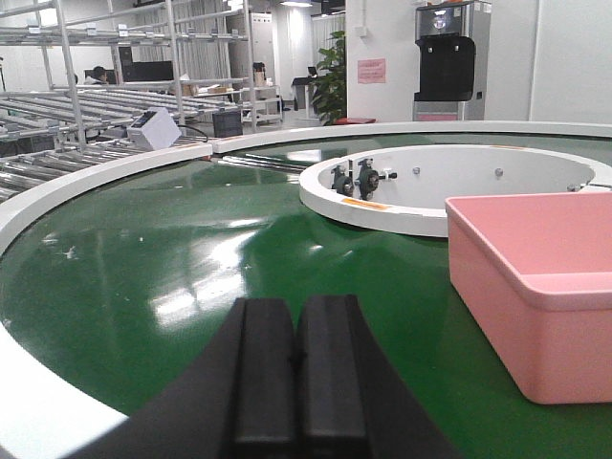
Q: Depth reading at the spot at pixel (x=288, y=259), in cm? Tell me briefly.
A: About 63.3 centimeters.
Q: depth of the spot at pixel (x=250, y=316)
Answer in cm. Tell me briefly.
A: About 11.1 centimeters.
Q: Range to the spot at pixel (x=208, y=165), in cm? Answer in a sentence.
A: It's about 126.7 centimeters away.
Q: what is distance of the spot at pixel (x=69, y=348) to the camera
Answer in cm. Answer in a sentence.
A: It's roughly 45.0 centimeters from the lens.
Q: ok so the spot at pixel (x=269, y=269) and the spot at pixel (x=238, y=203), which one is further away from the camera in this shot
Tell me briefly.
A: the spot at pixel (x=238, y=203)
